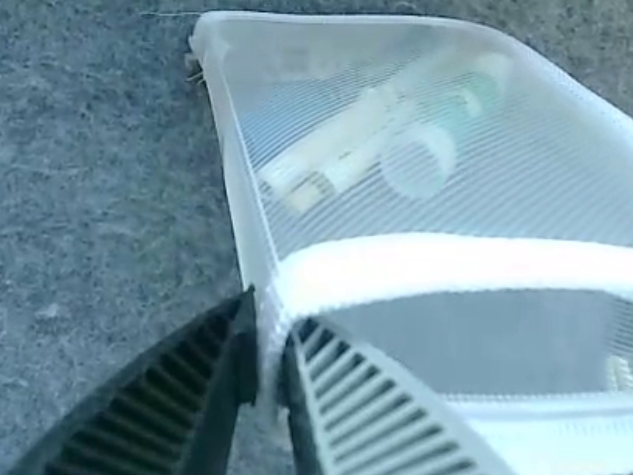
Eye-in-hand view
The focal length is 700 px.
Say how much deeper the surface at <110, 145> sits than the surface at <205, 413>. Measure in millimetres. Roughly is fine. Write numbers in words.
One hundred eighty-six millimetres.
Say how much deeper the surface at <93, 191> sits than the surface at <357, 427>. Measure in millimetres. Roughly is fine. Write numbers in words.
One hundred eighty-nine millimetres.
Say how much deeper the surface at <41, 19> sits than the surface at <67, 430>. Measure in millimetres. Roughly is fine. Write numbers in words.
One hundred ninety-three millimetres.
